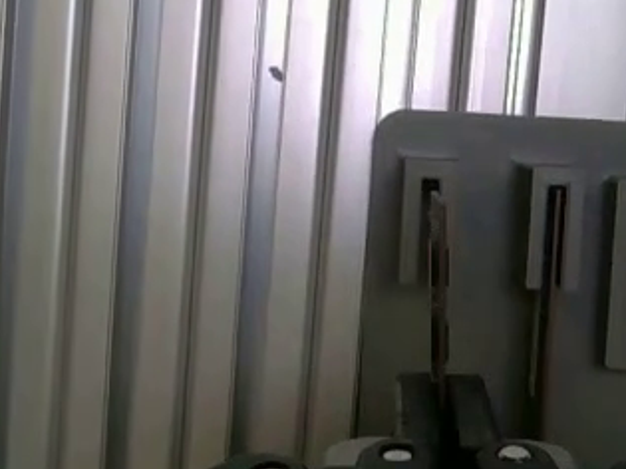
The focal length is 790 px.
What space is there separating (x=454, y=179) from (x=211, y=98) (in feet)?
0.26

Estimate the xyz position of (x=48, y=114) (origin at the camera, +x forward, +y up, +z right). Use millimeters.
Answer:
(253, 38, -83)

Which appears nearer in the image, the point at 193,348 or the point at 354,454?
the point at 354,454

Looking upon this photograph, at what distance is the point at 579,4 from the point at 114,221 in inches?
6.37

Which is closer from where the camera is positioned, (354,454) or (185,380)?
(354,454)

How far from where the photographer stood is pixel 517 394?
243mm

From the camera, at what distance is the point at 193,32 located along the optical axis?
0.25m

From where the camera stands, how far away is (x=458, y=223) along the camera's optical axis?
237 millimetres

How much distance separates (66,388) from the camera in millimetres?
263

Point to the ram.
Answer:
[438, 283]

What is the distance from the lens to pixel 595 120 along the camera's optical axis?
233 millimetres

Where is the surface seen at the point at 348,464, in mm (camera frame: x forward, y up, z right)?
(120, -34, 6)

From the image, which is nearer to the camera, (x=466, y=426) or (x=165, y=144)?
(x=466, y=426)

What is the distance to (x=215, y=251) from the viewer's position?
0.835 feet

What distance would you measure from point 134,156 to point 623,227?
15.2 centimetres

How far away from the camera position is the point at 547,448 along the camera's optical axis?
0.12m

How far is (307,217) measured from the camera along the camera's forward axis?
0.25 meters

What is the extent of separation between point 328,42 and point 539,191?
81 mm
